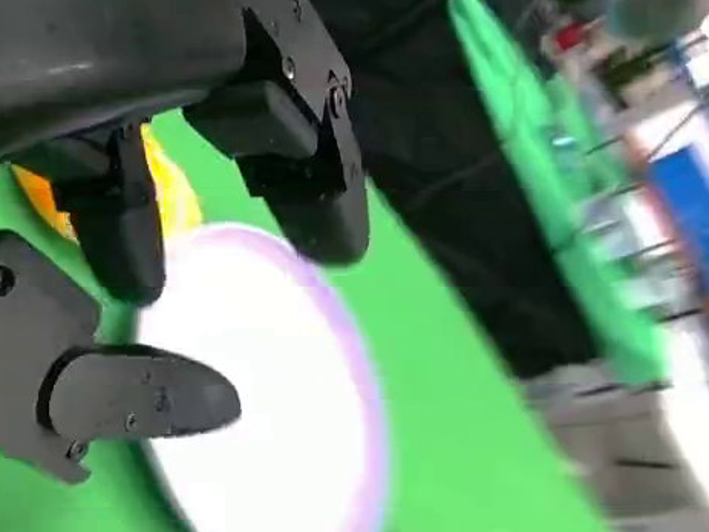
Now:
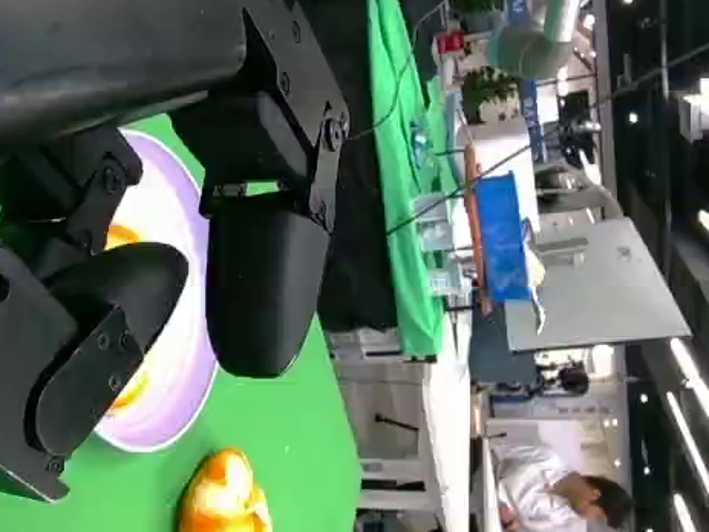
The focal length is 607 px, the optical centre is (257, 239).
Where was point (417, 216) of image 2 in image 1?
[584, 226]
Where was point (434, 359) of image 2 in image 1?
[662, 384]
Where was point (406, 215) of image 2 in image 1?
[570, 228]
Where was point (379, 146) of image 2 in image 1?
[513, 164]
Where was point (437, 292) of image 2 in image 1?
[639, 304]
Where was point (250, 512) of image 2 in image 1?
out of view
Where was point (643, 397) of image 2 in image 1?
out of view
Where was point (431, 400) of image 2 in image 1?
[677, 435]
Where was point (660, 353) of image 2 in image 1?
out of view
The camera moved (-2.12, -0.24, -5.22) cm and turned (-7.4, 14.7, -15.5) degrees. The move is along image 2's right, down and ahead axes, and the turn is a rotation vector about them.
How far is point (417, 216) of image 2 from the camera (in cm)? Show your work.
Match in image 1: (584, 226)
Lens distortion: small
Corrected for the turn = (584, 226) rotated by (7.4, -14.7, 15.5) degrees = (409, 213)
Shift in x = 409 - 417 = -8 px, too small to triangulate
Depth by eye ≈ 101.7 cm
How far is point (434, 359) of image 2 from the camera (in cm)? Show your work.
Match in image 1: (662, 384)
Lens distortion: small
Corrected for the turn = (662, 384) rotated by (7.4, -14.7, 15.5) degrees = (426, 361)
Shift in x = 426 - 434 = -8 px, too small to triangulate
Depth by eye ≈ 113.1 cm
